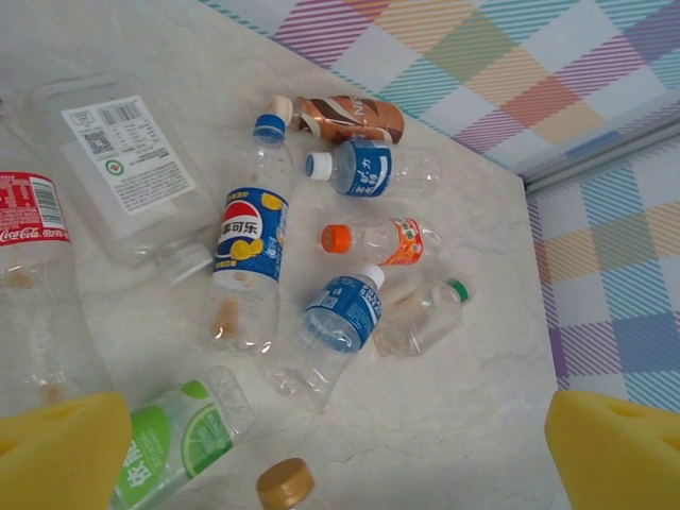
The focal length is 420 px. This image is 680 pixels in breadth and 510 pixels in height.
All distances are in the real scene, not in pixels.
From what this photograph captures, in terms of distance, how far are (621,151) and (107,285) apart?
2.652 ft

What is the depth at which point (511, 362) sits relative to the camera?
0.623 metres

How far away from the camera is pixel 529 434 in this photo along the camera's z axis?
1.972 ft

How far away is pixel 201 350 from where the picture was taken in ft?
1.148

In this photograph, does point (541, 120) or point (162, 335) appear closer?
point (162, 335)

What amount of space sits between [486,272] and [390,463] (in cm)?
33.7

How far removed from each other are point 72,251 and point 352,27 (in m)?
0.406

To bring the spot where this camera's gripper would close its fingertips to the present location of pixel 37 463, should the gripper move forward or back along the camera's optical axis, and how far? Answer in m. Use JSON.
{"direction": "back", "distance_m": 0.027}

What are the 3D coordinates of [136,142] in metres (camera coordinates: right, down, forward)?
(-0.148, -0.085, 0.311)

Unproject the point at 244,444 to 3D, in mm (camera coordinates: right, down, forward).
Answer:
(-75, 159, 350)

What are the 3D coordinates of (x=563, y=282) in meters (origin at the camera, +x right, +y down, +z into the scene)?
(0.435, 0.049, 0.784)

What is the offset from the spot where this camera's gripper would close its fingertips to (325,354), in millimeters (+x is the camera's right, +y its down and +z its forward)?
(-9, 64, 331)

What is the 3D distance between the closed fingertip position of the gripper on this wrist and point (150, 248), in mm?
252

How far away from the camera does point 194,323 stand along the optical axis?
353 millimetres

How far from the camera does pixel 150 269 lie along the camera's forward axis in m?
0.342

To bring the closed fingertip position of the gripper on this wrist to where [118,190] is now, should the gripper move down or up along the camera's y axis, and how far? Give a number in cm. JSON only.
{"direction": "up", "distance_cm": 8.2}

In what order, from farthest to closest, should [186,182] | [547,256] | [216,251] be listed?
[547,256], [216,251], [186,182]

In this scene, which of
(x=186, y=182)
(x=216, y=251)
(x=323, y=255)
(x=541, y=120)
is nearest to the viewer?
(x=186, y=182)

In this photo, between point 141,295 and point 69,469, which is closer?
point 69,469

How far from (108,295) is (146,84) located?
0.661 ft

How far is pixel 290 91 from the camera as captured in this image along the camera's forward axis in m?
0.497

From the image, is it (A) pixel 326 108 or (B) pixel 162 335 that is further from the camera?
(A) pixel 326 108

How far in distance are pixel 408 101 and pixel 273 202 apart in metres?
0.369

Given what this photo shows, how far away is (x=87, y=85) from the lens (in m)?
0.300

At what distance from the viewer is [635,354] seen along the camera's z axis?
2.195 ft

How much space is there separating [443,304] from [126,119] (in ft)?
1.171

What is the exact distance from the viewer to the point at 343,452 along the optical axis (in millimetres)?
406
